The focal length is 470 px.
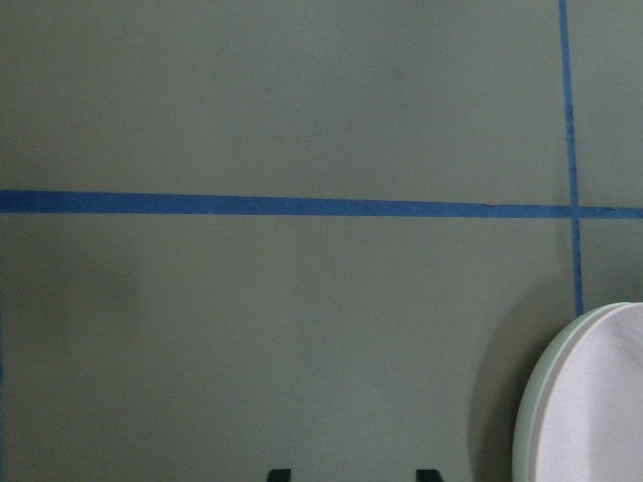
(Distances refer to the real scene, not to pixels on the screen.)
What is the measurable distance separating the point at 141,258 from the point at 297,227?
0.283ft

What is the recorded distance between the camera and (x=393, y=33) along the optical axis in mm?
304

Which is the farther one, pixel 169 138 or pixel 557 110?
pixel 557 110

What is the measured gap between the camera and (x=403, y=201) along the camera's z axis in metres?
0.304

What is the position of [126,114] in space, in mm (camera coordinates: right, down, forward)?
(-96, -63, 228)

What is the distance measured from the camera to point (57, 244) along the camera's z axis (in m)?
0.213

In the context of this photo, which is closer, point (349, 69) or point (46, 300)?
point (46, 300)

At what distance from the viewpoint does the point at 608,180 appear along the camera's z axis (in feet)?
1.334

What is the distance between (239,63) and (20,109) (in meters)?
0.109

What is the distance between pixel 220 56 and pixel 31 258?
0.451ft

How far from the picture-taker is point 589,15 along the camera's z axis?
40.2 centimetres

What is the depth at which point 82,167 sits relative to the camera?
0.219 m

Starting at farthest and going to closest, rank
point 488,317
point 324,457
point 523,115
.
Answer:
point 523,115, point 488,317, point 324,457

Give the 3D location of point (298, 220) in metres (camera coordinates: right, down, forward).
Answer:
(-0.013, -0.013, 0.269)

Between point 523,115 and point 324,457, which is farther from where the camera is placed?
point 523,115

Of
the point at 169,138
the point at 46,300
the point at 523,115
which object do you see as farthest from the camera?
the point at 523,115

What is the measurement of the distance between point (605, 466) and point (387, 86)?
1.126 feet

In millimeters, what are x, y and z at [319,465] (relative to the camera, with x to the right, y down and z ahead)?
(-1, 128, 270)

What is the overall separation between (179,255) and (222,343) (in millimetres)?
52

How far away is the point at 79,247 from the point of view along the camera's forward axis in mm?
217

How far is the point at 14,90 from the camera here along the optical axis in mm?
207

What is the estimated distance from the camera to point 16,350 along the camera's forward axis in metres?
0.204

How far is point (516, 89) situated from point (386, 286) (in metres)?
0.191
